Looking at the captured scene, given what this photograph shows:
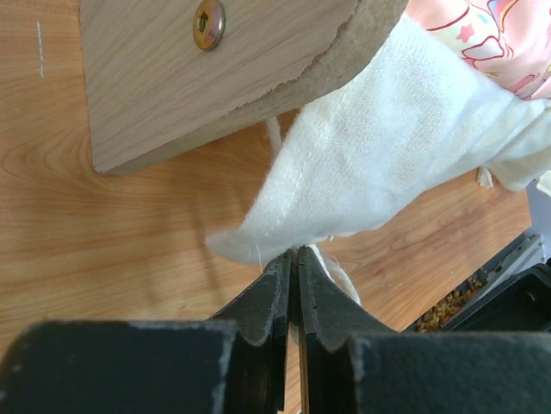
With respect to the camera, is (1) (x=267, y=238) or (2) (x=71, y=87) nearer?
(1) (x=267, y=238)

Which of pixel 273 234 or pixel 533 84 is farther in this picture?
pixel 533 84

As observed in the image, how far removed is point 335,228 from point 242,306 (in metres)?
0.045

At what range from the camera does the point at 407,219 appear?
1.117 ft

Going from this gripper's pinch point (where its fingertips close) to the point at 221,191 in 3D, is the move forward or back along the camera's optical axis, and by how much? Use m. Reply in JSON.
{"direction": "forward", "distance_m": 0.058}

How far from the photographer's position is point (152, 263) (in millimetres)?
177

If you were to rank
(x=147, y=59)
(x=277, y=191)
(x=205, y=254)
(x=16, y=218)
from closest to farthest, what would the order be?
(x=277, y=191) → (x=147, y=59) → (x=16, y=218) → (x=205, y=254)

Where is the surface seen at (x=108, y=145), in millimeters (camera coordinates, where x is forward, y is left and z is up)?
(150, 65, 24)

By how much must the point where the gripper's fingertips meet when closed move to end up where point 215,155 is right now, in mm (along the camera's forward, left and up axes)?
(58, 41, 47)

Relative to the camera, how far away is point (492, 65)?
0.116 metres

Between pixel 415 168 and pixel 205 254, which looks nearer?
pixel 415 168

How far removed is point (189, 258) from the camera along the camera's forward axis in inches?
7.49

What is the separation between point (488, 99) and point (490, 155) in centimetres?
6.0

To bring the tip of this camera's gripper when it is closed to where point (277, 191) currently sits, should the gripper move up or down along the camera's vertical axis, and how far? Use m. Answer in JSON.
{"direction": "up", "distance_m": 0.023}

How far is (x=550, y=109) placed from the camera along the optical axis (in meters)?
0.207

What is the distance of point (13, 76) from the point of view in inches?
5.85

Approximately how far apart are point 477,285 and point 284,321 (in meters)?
0.483

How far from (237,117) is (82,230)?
10.3 cm

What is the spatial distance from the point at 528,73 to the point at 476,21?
0.146 feet

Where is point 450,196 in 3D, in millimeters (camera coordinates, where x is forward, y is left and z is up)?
(410, -200, 12)

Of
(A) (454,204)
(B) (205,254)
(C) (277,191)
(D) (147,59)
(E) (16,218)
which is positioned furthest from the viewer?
(A) (454,204)

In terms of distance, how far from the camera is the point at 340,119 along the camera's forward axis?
0.320 ft

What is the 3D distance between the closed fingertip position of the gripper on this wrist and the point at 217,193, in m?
0.073

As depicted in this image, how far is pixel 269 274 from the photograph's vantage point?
110 millimetres

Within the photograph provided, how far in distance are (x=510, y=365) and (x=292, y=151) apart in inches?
2.94

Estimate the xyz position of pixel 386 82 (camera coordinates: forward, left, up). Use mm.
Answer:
(98, -30, 33)

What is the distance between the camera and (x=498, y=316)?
0.159m
